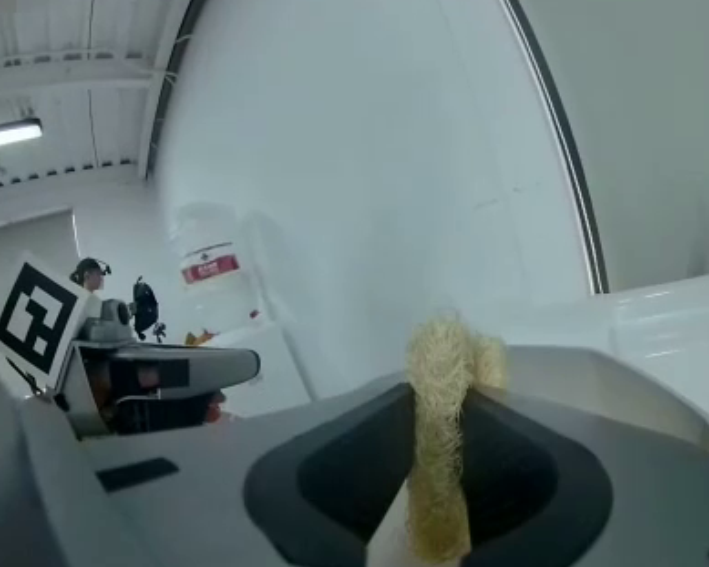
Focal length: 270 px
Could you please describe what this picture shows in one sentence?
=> A close-up view from a gripper shows dark jaws holding a pale yellow, fibrous, sponge-like object, with a white wall behind it and a person in a dark cap, a black-and-white square marker and a red-and-white label off to the left.
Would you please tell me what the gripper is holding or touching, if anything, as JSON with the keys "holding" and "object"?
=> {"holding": true, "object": "pale yellow, fibrous, sponge-like object"}
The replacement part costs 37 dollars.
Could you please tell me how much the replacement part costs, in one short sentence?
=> The replacement part costs 37 dollars.
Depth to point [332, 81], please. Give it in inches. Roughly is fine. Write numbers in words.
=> twenty-three inches
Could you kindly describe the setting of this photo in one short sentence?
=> It is an indoor space with pale walls, a white ceiling with beams and a ceiling light.
